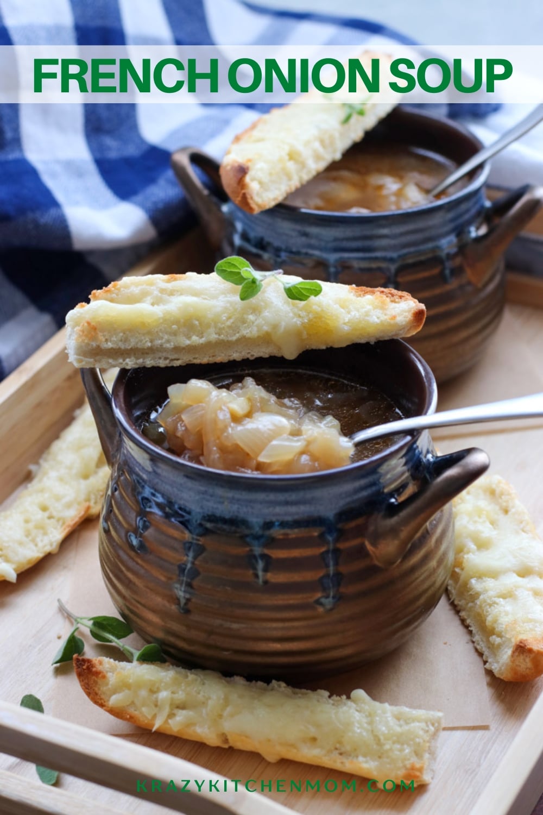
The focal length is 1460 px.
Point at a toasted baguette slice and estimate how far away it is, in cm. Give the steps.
Pixel: (266, 718)
Endpoints: (77, 676), (432, 751)
Size in pixels = sqrt((432 - 77)^2 + (751 - 676)^2) = 363 px
Physical size: about 12.4 cm
Distance = focal length * physical size / size in pixels = 1460 * 12.4 / 363 = 49.9 cm
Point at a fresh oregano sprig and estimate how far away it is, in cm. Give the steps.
Pixel: (103, 635)
Endpoints: (70, 632), (159, 648)
Size in pixels = sqrt((159 - 70)^2 + (648 - 632)^2) = 90 px
Physical size: about 3.4 cm
Distance = focal length * physical size / size in pixels = 1460 * 3.4 / 90 = 55.2 cm
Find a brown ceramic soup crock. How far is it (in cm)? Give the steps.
Pixel: (278, 529)
Endpoints: (99, 539), (451, 522)
Size in pixels = sqrt((451 - 99)^2 + (539 - 522)^2) = 352 px
Physical size: about 12.0 cm
Distance = focal length * physical size / size in pixels = 1460 * 12.0 / 352 = 49.8 cm
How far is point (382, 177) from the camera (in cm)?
70.6
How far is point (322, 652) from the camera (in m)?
0.503
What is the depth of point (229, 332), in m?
0.511
